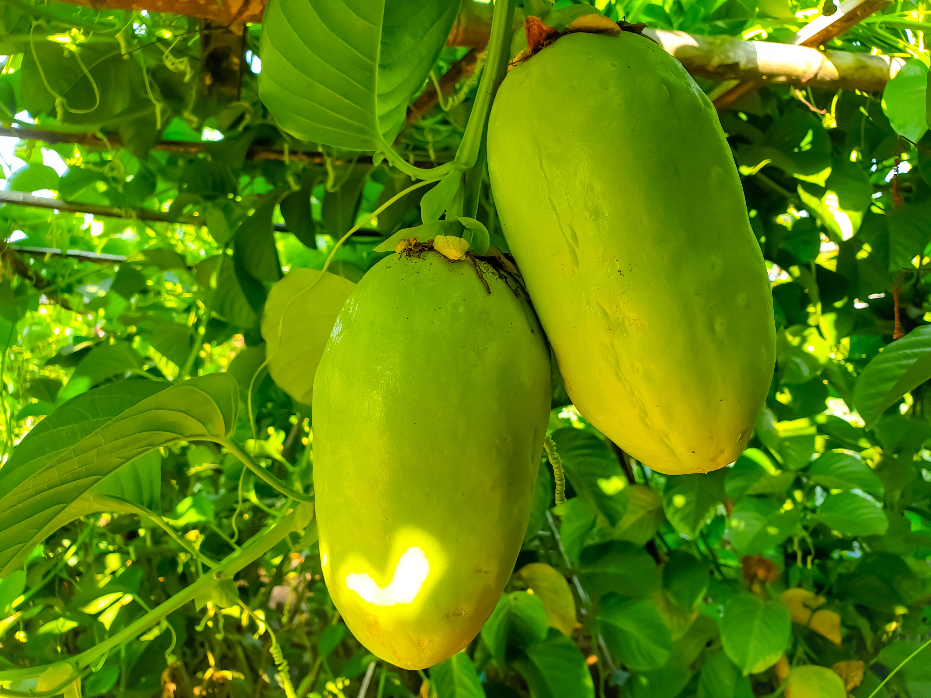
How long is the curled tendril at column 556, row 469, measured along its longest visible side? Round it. Around 0.04 metres
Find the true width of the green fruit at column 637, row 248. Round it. Around 0.11 metres
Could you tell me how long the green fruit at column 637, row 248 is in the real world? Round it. Around 0.22 metres
